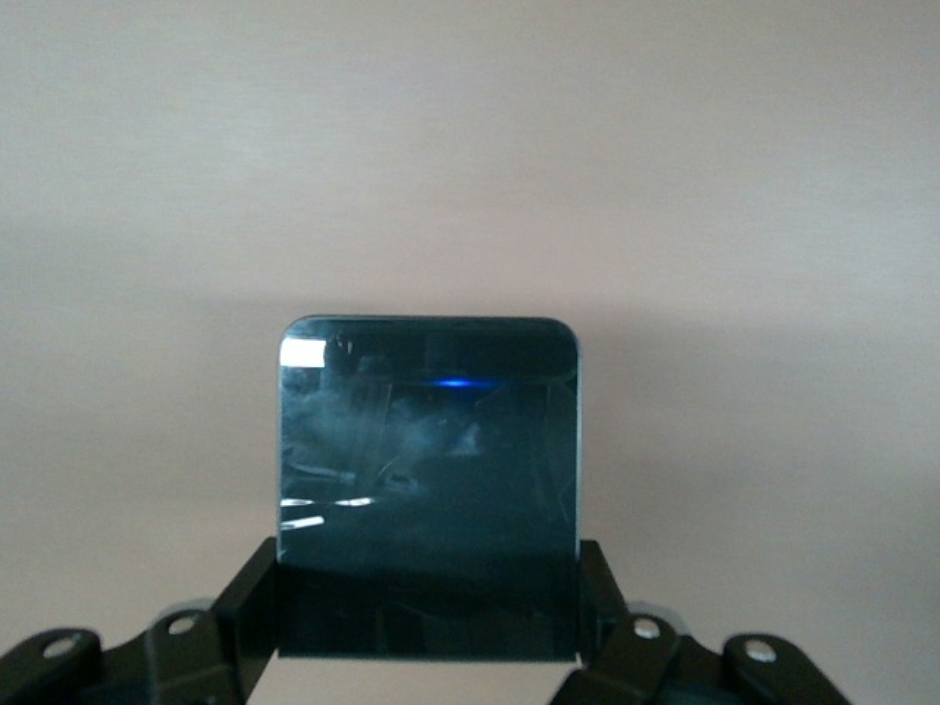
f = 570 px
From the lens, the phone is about 14cm away.
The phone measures 7cm across.
